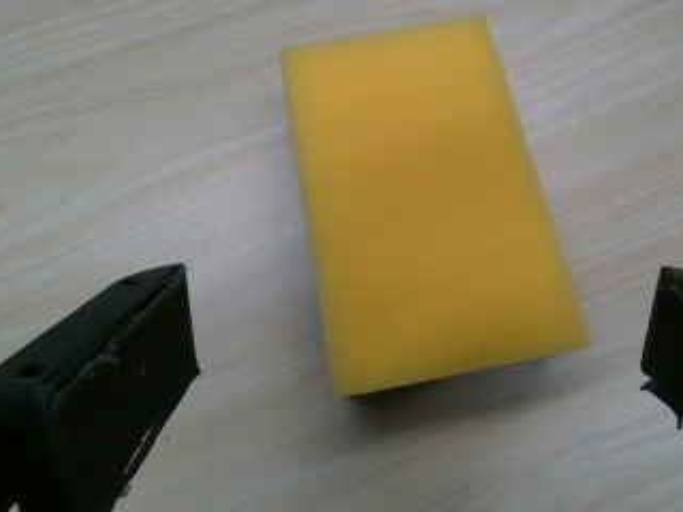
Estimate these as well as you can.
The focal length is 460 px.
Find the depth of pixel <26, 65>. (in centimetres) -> Roughly 20.1 cm from the viewpoint.
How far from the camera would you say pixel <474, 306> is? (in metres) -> The depth is 0.125 m.
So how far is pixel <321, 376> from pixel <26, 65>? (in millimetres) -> About 179 mm apart.
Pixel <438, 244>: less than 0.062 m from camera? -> nope
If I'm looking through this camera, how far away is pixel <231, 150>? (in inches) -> About 7.2 in from the camera.
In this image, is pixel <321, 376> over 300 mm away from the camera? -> nope
